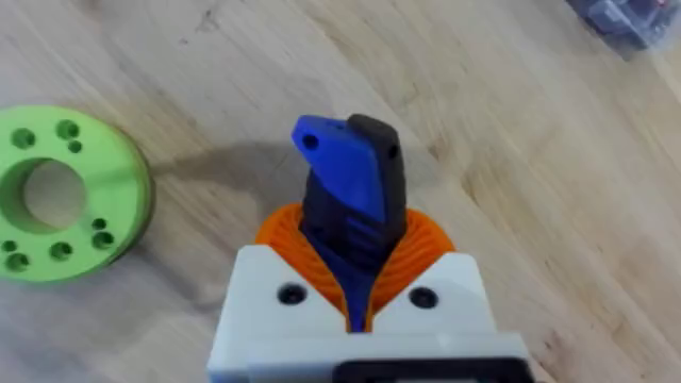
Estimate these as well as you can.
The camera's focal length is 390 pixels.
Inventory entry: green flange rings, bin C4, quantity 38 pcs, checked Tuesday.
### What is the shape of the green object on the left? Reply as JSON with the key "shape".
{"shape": "ring"}

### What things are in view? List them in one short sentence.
A white and orange gripper, a blue and black object, a green ring with holes, and part of a clear container are in view on a wooden surface.

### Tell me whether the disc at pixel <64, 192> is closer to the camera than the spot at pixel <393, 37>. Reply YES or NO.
YES

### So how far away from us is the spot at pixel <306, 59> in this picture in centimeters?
24.7 centimeters

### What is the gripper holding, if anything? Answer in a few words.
A blue and black object

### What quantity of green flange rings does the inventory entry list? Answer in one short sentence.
The entry lists 38 pcs of green flange rings.

